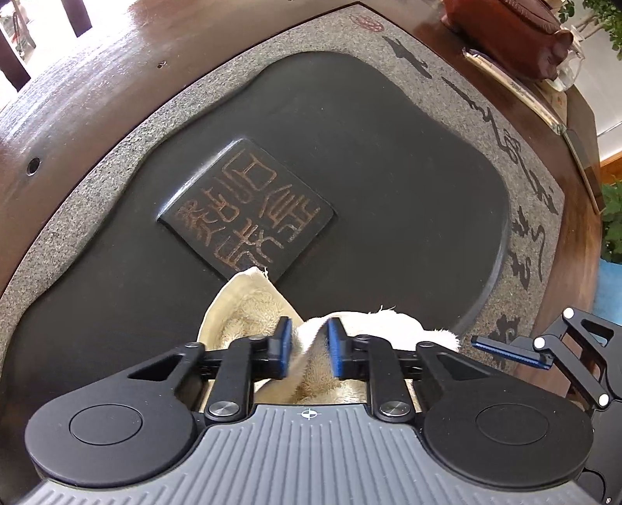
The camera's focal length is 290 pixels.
1. Need depth of the point at (154, 262) from the camera. Report lengths in inches.
Approx. 6.8 inches
2. Range to the point at (393, 264) (inches)?
Approx. 8.1 inches
3. By how much does the camera's distance to the point at (503, 286) exceed its distance to the point at (197, 350) (inches)?
Approx. 5.3 inches
